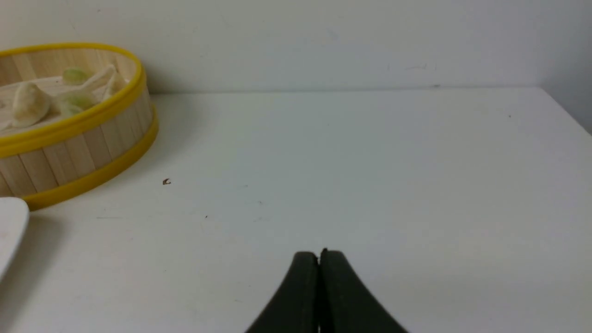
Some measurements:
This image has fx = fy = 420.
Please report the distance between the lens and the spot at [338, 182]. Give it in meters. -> About 0.401 meters
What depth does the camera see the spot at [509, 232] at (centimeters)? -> About 33.8 centimeters
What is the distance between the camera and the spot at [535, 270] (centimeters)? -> About 30.5 centimeters
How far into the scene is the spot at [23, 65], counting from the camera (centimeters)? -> About 52.9 centimeters
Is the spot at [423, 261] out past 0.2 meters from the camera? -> Yes
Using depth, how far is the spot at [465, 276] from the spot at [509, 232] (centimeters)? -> About 6.5 centimeters
